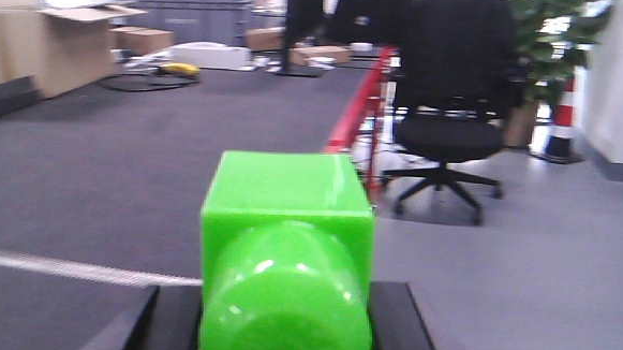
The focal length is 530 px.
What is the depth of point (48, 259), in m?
0.757
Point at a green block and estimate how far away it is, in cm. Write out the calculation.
Location: (288, 256)
Edges: (202, 299), (368, 300)
Size in pixels = √((368 − 202)² + (300 − 299)²) = 166 px
Real size ≈ 2.9 cm
Depth = focal length × real size / size in pixels = 530 × 2.9 / 166 = 9.3 cm
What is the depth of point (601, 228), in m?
3.011
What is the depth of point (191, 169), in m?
1.062
